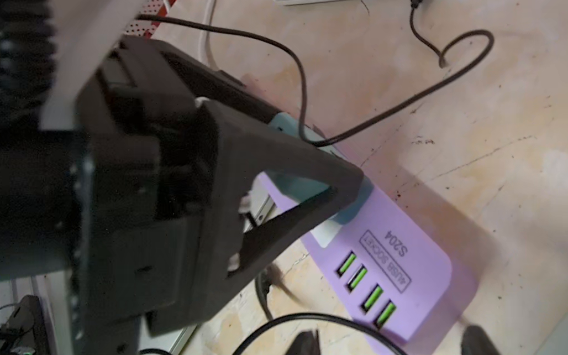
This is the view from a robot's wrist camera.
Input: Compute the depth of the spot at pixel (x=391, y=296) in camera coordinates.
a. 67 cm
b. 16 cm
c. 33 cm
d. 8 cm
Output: b
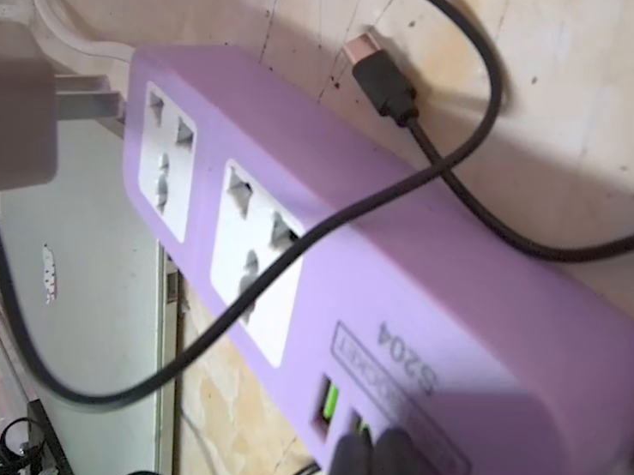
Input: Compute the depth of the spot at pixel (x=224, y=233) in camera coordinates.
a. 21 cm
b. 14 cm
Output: b
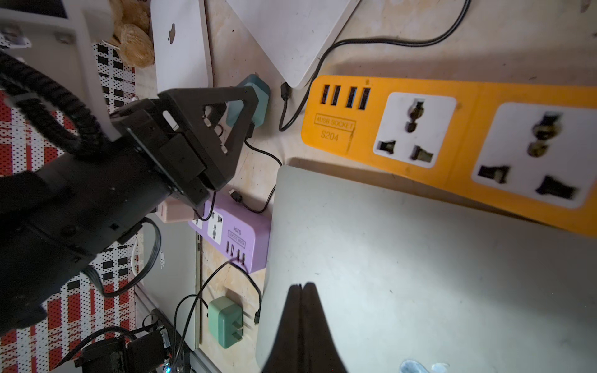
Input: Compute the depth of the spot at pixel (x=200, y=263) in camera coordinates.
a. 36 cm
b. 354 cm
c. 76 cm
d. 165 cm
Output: a
